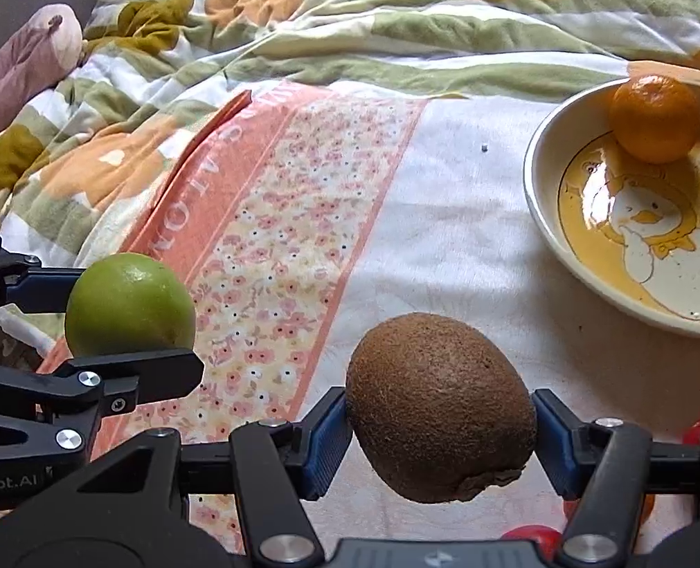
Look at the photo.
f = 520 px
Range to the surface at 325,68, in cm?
82 centimetres.
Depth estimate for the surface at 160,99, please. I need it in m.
0.92 metres.
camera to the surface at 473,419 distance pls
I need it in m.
0.11 metres.
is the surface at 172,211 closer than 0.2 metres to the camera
Nope.
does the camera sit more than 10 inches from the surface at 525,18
Yep.
